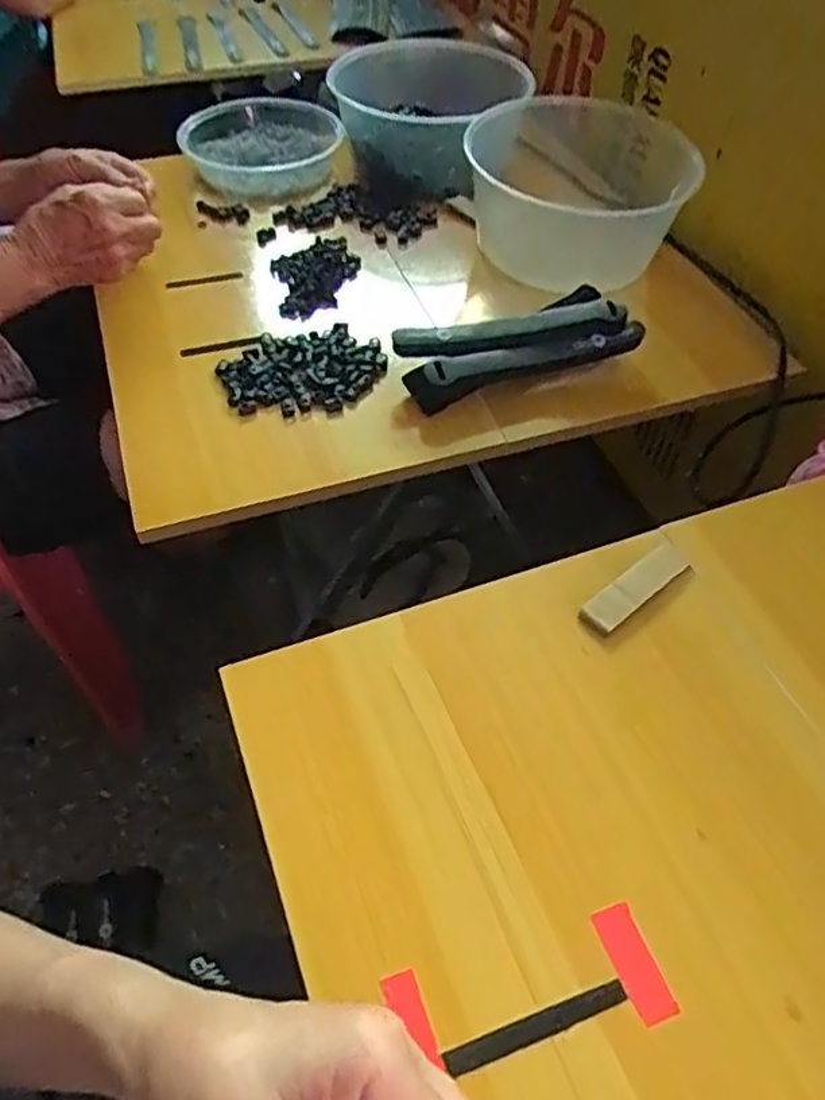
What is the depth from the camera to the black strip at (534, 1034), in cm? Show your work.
Opposite edges: (446, 1068), (623, 990)
Physical size parallel to the image plane ≈ 8.4 cm
Size in pixels = √((623 - 446)² + (1068 - 990)²) = 193 px
Focal length ≈ 770 px
Depth = focal length · physical size / size in pixels = 770 · 8.4 / 193 = 33.5 cm
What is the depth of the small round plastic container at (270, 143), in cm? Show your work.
Opposite edges: (176, 140), (344, 140)
Physical size parallel to the image plane ≈ 20.2 cm
Size in pixels = 344 - 176 = 168 px
Depth = focal length · physical size / size in pixels = 770 · 20.2 / 168 = 92.6 cm
